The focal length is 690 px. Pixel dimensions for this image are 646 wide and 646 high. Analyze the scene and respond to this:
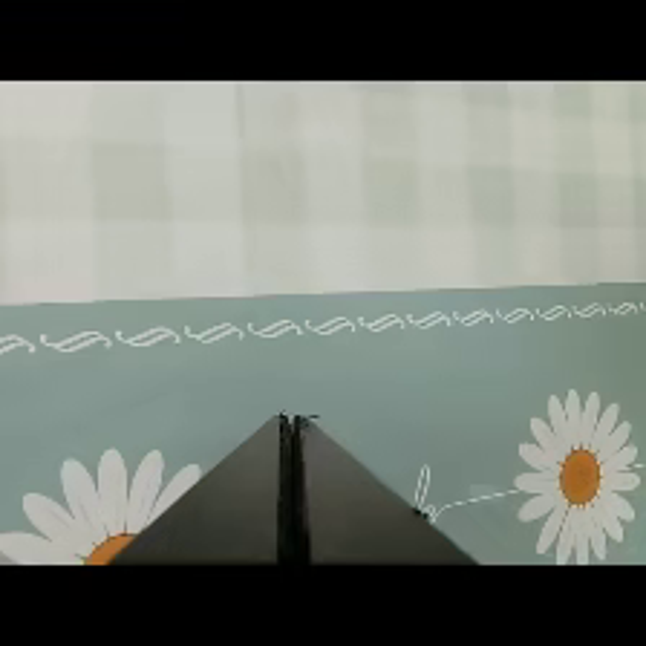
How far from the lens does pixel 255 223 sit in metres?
0.370

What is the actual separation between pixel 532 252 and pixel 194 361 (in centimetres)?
24.5

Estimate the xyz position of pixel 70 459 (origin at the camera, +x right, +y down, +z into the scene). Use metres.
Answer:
(-0.107, 0.059, 0.322)

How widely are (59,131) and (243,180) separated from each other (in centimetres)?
9.5

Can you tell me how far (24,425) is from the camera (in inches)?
12.36

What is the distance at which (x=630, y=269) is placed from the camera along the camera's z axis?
505mm

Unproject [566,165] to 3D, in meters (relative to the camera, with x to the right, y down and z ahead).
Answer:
(0.184, -0.116, 0.479)

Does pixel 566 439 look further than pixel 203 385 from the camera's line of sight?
Yes

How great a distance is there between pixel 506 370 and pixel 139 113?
271mm

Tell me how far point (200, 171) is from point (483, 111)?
7.87 inches

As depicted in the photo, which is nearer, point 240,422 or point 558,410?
point 240,422

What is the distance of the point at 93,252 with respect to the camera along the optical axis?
332 millimetres

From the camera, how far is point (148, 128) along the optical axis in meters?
0.346

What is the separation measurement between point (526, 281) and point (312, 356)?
0.168 m

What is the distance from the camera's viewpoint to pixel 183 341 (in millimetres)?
350

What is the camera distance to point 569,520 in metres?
0.465

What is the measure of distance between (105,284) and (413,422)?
0.639ft

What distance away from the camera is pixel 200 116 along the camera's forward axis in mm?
359

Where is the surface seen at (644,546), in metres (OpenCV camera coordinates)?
(0.246, 0.153, 0.497)

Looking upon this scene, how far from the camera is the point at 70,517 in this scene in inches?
12.64

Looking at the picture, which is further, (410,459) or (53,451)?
(410,459)
